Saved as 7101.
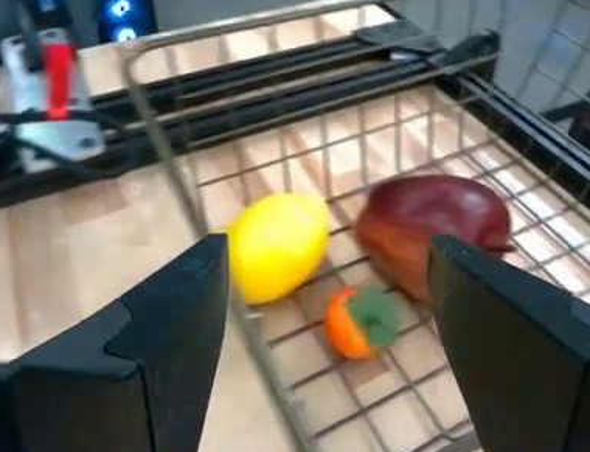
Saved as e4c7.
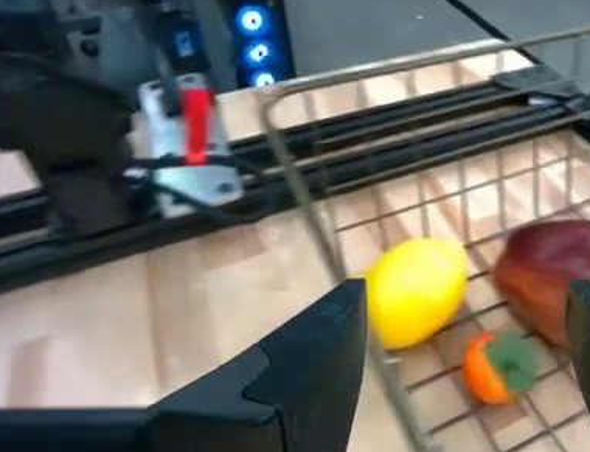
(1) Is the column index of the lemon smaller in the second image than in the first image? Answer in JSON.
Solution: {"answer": "no"}
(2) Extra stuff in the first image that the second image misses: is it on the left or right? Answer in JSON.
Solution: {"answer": "right"}
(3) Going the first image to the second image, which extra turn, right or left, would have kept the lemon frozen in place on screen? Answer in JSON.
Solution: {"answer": "right"}
